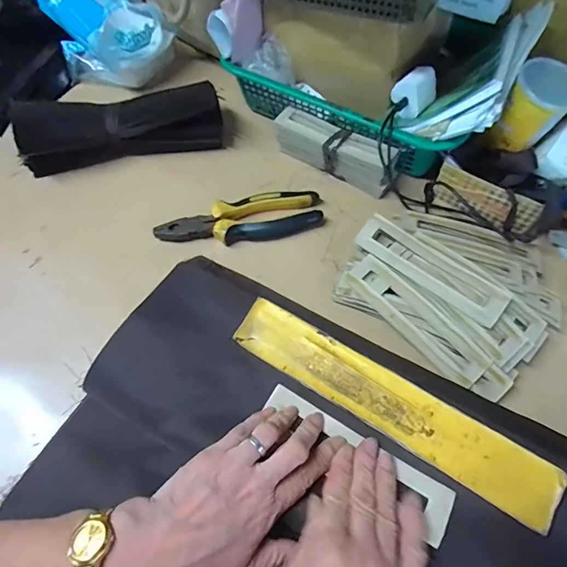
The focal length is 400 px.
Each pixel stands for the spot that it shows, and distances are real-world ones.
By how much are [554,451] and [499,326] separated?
113 millimetres

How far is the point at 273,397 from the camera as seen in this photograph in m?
0.342

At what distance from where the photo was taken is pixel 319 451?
31.2 centimetres

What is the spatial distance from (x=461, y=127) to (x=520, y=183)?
89 millimetres

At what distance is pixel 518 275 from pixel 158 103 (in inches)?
18.98

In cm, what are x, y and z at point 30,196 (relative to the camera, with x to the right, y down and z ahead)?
(-36.2, -12.4, 56.5)

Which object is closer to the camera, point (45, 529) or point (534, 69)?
point (45, 529)

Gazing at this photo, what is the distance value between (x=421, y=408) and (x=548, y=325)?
18.3 centimetres

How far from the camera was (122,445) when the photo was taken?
326 millimetres

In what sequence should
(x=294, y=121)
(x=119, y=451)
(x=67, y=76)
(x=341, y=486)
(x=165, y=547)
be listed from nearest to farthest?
(x=165, y=547), (x=341, y=486), (x=119, y=451), (x=294, y=121), (x=67, y=76)

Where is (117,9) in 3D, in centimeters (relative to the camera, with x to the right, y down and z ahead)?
(-22.4, -37.1, 53.4)

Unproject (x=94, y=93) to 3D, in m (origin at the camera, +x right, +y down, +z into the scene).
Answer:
(-0.316, -0.318, 0.661)

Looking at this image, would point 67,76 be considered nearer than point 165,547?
No

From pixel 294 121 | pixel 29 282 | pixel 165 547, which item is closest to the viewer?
pixel 165 547

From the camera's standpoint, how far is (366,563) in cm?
24.2

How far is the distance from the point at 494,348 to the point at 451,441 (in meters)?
0.117

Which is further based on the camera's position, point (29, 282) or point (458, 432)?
point (29, 282)

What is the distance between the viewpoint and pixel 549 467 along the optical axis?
289 mm

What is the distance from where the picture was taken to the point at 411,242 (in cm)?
42.9

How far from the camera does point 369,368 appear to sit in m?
0.337

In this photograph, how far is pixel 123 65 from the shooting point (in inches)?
23.69

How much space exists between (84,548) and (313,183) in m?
0.444

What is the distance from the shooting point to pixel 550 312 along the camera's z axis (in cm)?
41.3
